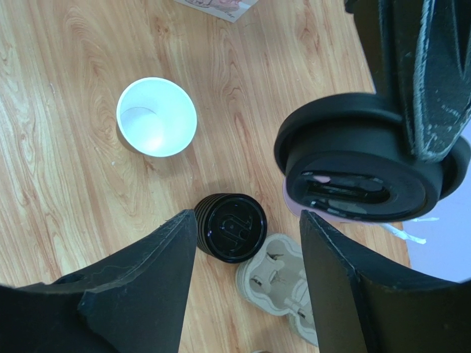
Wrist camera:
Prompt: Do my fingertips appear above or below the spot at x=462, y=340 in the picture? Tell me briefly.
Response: In the picture, the fingertips are above the spot at x=462, y=340.

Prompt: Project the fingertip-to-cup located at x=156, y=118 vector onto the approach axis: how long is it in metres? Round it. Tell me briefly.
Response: 0.26 metres.

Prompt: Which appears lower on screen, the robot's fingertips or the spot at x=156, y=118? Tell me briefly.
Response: In the image, the robot's fingertips appear lower than the spot at x=156, y=118.

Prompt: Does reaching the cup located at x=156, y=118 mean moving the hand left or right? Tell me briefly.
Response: Left, no doubt.

